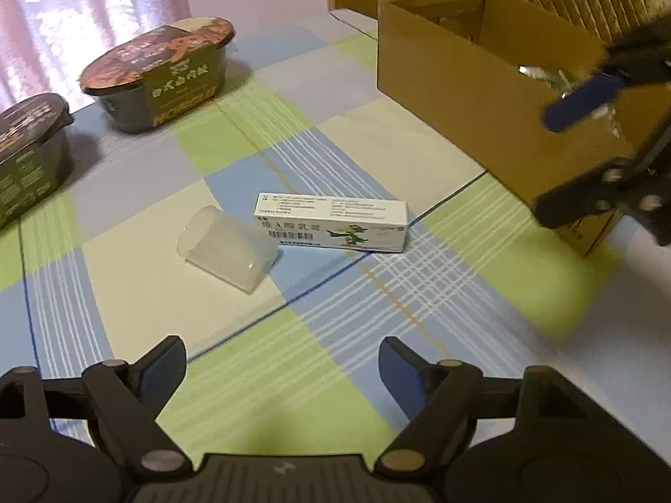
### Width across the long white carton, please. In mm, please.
~43 millimetres.

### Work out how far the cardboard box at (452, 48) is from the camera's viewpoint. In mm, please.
~346 millimetres.

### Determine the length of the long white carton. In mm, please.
~121 millimetres.

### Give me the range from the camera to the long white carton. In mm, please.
~324 millimetres.

